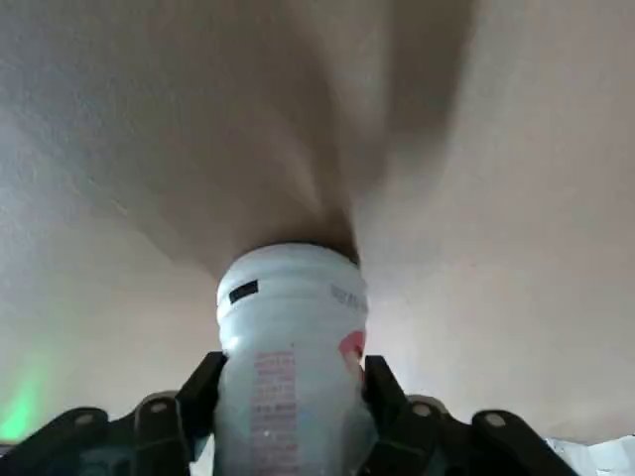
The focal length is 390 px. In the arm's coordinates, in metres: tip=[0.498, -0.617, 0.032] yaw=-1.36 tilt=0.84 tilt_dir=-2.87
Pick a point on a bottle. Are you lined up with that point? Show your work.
Bottle: pixel (294, 367)
Going straight down, the gripper lands at: (297, 288)
Gap right in the image ≈ 0.001 m
Gap up in the image ≈ 0.042 m (as if seen from straight overhead; perspective puts the point's pixel below the landing spot)
Image right, in the arm's axes = (cos(yaw), sin(yaw)) = (cos(-1.36), sin(-1.36)) = (0.209, -0.978)
Image up, in the arm's axes = (-sin(yaw), cos(yaw)) = (0.978, 0.209)
Move = gap right × image right + gap up × image up = 0.001 × (0.209, -0.978) + 0.042 × (0.978, 0.209) = (0.041, 0.008) m
Goal = tip + move = (0.498, -0.617) + (0.041, 0.008) = (0.539, -0.609) m
Distance to move = √(0.041² + 0.008²) = 0.042 m
Lined up (within 0.02 m)? 0.042 ≥ 0.02, so no
